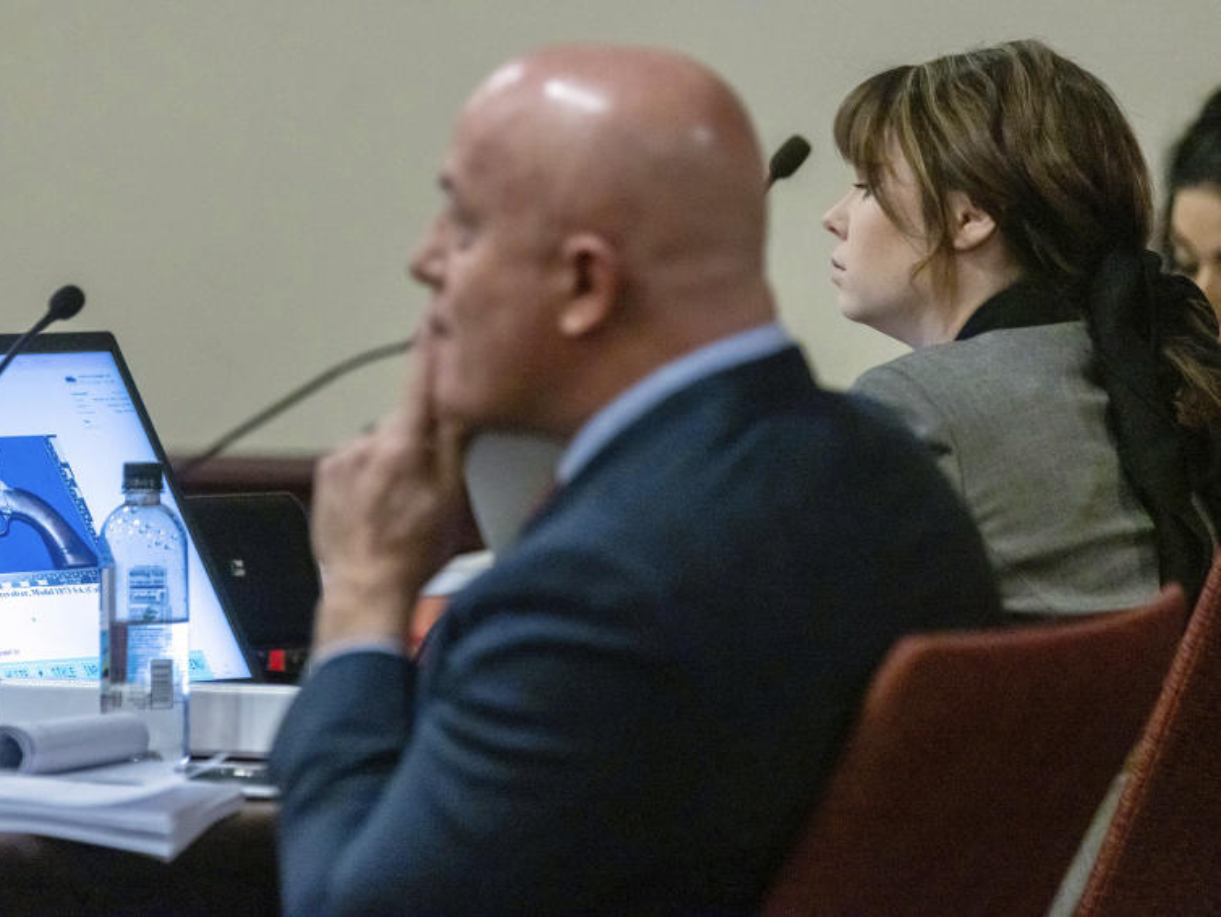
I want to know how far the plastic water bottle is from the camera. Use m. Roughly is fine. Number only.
2.0

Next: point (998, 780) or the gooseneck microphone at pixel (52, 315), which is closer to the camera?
point (998, 780)

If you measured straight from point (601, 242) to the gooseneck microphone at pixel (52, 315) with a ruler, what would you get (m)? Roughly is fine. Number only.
0.7

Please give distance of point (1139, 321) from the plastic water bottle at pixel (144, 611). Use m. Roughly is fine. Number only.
0.8

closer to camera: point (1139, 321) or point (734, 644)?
point (734, 644)

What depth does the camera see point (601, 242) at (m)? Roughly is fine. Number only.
1.4

